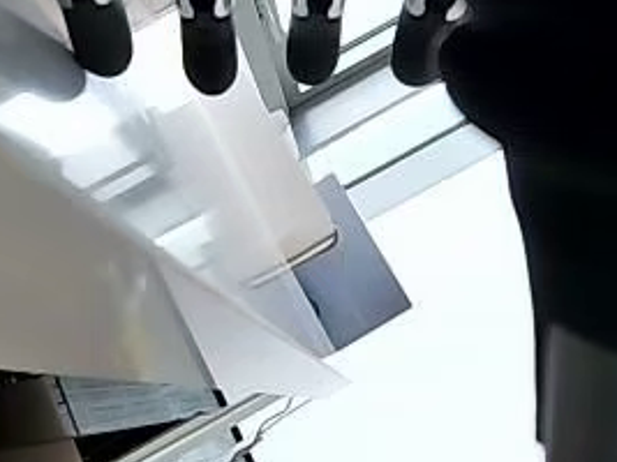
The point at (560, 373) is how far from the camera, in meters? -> I'd say 0.076 meters.
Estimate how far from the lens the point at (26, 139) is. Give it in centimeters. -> About 9.4 centimeters from the camera.
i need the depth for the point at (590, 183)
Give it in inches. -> 2.3 inches or so.
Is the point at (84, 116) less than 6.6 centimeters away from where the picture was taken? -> No.
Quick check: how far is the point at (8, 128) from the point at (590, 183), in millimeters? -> Somewhere around 68 millimeters.
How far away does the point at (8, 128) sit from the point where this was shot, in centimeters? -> It's roughly 8.9 centimeters from the lens.
